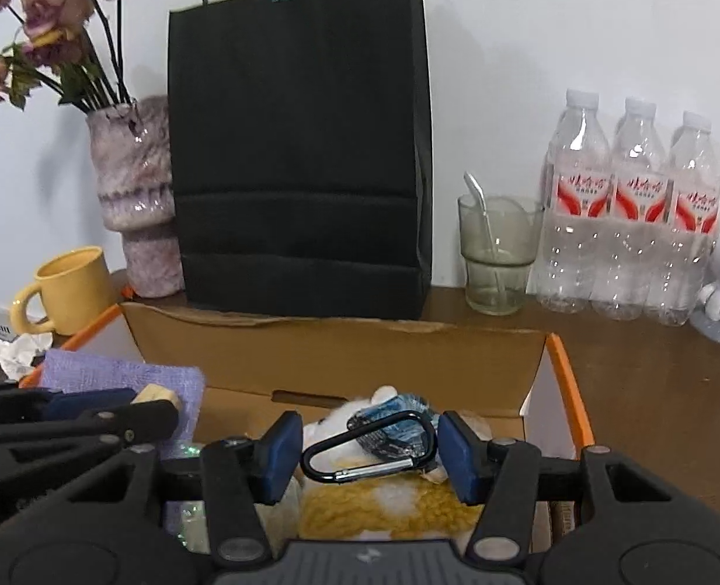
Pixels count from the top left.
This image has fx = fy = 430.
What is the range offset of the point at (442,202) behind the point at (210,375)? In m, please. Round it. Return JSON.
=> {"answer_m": 0.13}
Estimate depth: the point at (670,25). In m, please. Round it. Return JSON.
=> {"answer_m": 0.30}
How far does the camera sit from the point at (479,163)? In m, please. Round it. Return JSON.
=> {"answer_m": 0.44}
